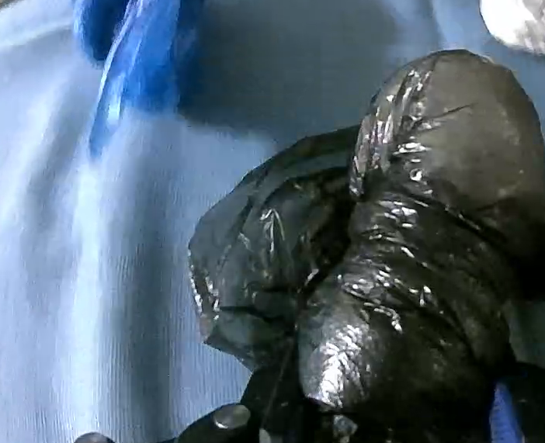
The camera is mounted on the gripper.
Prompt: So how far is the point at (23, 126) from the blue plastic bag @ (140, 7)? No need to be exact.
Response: approx. 0.10m

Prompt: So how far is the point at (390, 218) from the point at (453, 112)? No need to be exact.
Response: approx. 0.03m

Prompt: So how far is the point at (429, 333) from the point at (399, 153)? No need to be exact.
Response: approx. 0.04m

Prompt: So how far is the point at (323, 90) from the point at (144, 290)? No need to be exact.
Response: approx. 0.11m

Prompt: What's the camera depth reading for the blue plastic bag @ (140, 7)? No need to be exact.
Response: approx. 0.14m

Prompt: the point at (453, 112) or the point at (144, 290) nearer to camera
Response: the point at (453, 112)

